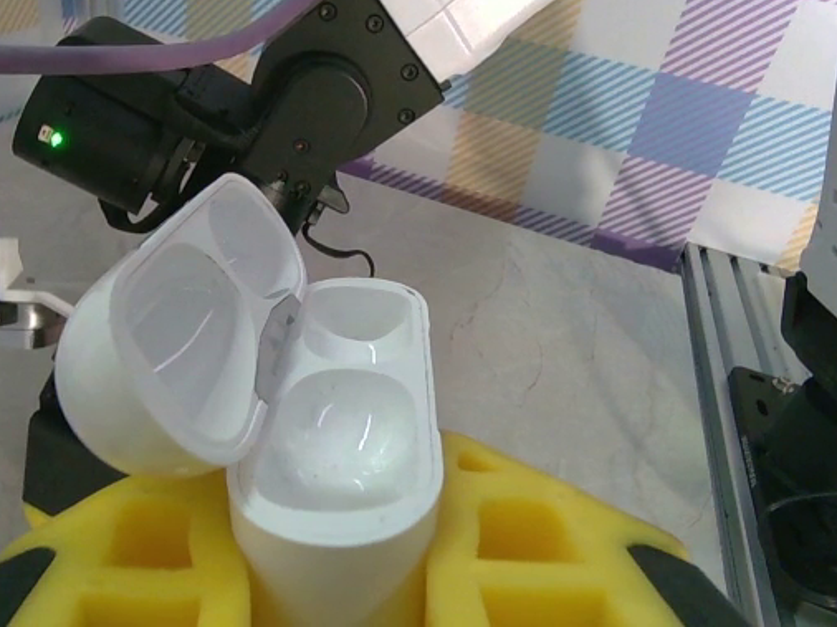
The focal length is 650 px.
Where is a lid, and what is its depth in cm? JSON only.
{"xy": [197, 311], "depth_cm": 8.0}
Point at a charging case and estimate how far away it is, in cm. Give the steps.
Position in the image: (204, 361)
Opposite edges: (125, 259), (432, 528)
Size in the image = √((432 - 125)² + (528 - 259)²) = 408 px
Physical size ≈ 4.4 cm
Depth = focal length × physical size / size in the image = 650 × 4.4 / 408 = 7.0 cm
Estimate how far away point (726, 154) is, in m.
0.634
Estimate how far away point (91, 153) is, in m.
0.261
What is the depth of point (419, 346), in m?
0.090
